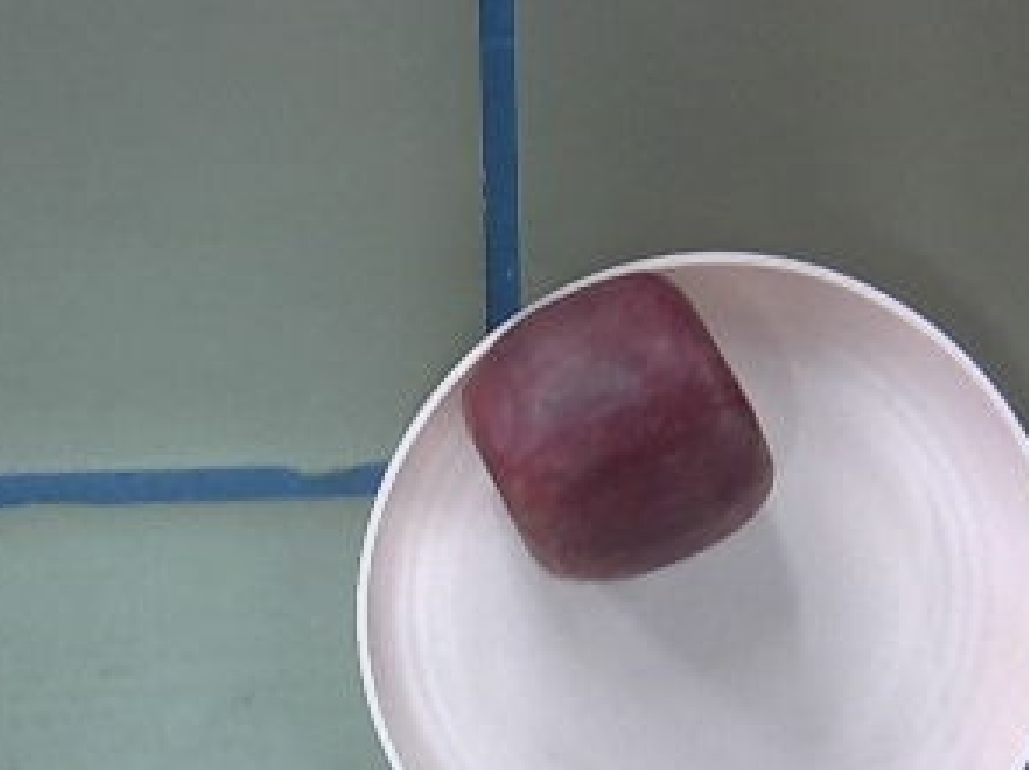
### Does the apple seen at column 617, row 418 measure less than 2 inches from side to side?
no

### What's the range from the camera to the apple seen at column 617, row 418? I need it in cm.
40

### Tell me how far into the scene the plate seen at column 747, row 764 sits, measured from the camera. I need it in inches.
19

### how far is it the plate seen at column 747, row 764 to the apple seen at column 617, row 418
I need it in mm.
137

